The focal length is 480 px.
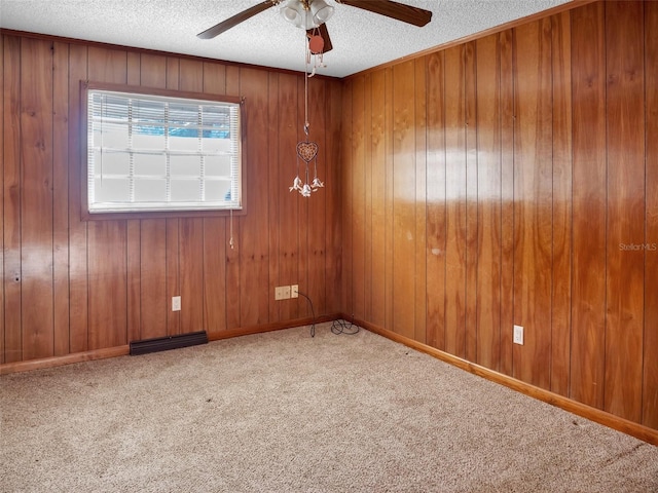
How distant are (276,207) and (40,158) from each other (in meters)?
1.81

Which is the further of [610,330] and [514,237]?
[514,237]

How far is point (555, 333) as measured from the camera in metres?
2.79

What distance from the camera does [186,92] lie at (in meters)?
3.74

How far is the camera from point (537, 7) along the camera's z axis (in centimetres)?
268

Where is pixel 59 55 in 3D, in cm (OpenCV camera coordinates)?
(-186, -132, 330)

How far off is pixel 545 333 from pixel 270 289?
2.31 meters

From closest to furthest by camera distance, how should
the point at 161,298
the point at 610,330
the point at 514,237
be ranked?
the point at 610,330
the point at 514,237
the point at 161,298

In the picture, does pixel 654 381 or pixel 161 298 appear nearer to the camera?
pixel 654 381

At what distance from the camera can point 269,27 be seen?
10.0ft

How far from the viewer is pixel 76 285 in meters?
3.45

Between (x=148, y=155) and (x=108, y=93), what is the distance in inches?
19.9

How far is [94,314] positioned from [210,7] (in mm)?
2289

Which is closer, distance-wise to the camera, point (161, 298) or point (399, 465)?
point (399, 465)

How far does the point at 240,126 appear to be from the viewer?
400 cm

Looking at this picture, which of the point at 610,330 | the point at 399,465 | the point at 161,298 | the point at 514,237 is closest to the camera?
the point at 399,465

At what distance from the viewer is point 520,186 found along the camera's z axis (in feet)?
9.67

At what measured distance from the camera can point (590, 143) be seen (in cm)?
257

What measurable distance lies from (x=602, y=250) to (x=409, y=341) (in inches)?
67.2

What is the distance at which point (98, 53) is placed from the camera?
3.42 meters

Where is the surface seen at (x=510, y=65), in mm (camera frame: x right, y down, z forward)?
(1130, -1130, 2975)

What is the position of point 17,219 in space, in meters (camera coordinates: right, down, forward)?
(-2.10, -0.18, 3.22)

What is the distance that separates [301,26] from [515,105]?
60.6 inches
